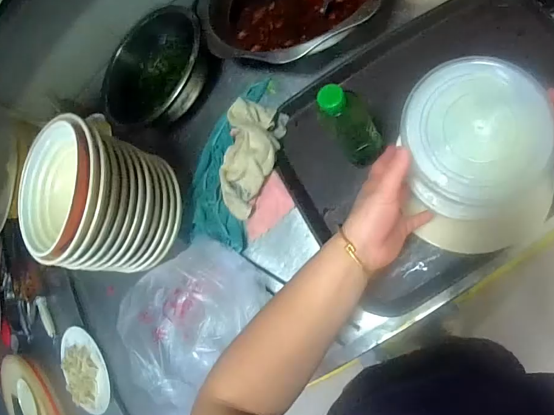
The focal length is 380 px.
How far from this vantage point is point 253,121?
24.90 inches

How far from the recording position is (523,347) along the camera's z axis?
1.038 m

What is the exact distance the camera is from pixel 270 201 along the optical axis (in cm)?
63.0

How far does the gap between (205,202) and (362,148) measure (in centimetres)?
30.2

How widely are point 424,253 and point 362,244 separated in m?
0.214

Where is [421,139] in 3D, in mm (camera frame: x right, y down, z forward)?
(149, -72, 366)

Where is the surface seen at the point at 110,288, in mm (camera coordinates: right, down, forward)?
(-387, 175, 775)

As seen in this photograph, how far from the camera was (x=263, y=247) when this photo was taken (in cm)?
64.0

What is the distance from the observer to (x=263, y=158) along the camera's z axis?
603 millimetres

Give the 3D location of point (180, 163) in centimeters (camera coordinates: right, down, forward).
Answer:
(-19.8, -8.6, 73.7)

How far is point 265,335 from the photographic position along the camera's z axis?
33.6cm

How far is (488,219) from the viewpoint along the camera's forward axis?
1.506 feet

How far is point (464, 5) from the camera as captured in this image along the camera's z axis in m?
0.527

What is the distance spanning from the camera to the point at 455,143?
1.162ft
